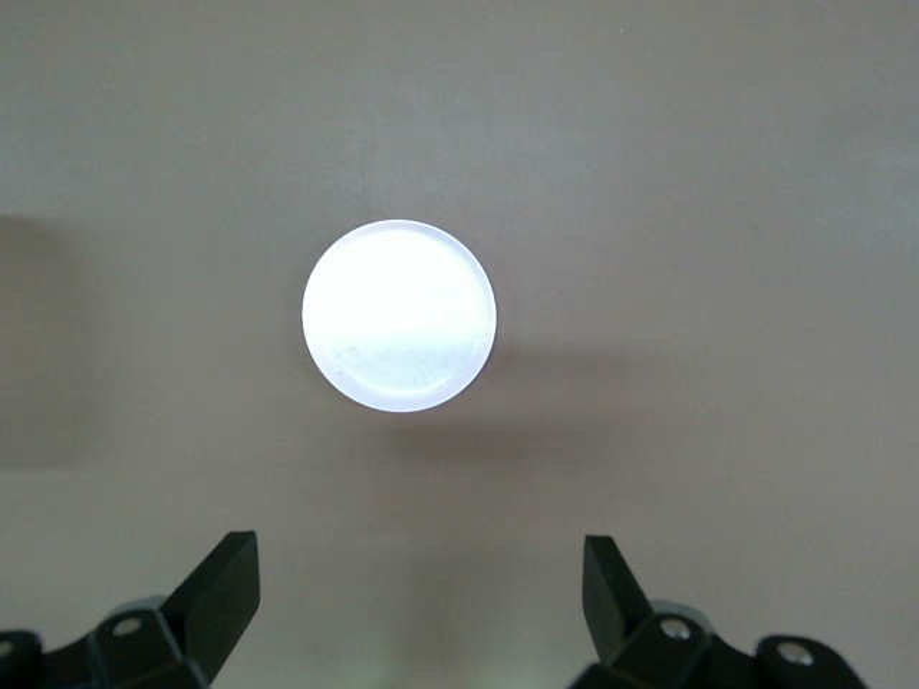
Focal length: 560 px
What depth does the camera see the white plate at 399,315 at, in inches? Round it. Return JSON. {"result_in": 21}
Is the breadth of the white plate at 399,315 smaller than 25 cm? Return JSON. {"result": true}
